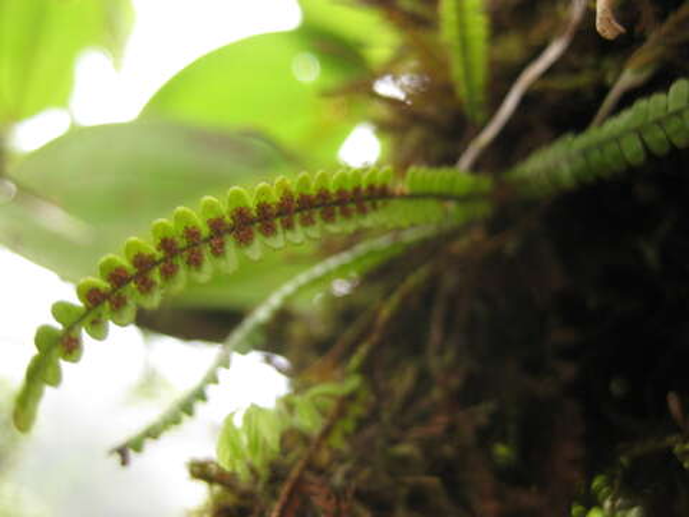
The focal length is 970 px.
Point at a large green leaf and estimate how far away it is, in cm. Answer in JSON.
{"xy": [272, 92], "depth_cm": 17.3}
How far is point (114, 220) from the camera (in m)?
0.151
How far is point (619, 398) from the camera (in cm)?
9.7
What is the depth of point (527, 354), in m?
0.107
